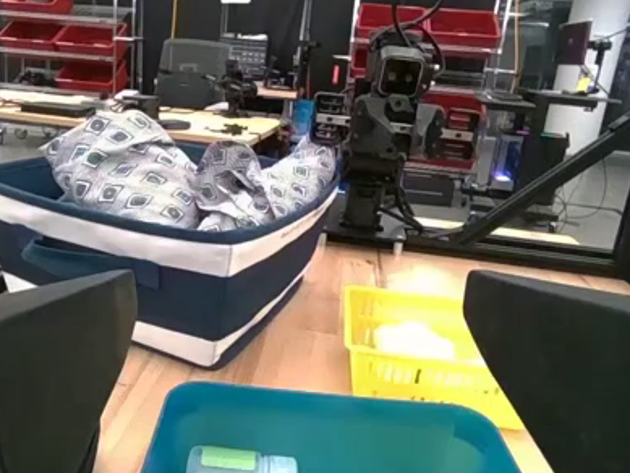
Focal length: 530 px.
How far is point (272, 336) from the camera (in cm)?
49.8
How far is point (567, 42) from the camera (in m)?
3.40
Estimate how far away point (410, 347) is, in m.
0.40
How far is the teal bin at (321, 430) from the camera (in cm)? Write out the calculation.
Actual span ≈ 18.9 cm
Opposite edges: (154, 438), (501, 438)
Apparent span = 501 - 154 = 347 px
Depth = focal length × actual span / apparent span = 530 × 18.9 / 347 = 28.9 cm
